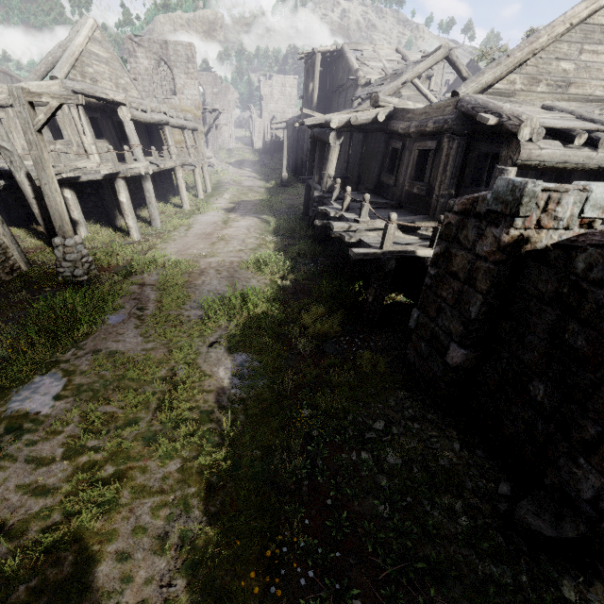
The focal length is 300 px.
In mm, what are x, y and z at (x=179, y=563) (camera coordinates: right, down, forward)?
(-1208, 2588, 2984)

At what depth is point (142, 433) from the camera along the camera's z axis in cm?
429

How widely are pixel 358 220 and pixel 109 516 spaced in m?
7.89

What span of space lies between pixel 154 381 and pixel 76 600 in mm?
2757

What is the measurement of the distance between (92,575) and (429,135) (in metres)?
11.3

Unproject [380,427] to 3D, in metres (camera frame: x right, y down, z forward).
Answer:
(1.22, 1.95, 4.67)

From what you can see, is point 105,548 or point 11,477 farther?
point 11,477

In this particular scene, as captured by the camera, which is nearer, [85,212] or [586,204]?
[586,204]

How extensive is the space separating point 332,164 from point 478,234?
938cm

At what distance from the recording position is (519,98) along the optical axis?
317 inches

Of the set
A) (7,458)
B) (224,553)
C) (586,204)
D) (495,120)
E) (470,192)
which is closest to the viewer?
(224,553)

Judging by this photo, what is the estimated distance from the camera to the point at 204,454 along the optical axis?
402cm

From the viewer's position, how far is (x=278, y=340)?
22.0 feet

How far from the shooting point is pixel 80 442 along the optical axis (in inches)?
162

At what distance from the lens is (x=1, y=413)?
450 centimetres

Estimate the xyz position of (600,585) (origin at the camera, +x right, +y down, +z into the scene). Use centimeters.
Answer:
(306, 290, 309)

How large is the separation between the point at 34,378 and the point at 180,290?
3.80 meters

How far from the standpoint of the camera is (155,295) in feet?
26.1

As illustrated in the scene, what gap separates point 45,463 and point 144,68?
117 ft

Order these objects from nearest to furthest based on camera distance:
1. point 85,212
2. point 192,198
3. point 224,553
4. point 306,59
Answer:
1. point 224,553
2. point 85,212
3. point 192,198
4. point 306,59

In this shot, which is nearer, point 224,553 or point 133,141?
point 224,553

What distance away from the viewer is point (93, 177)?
1177cm

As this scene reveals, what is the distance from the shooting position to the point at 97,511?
11.0 ft
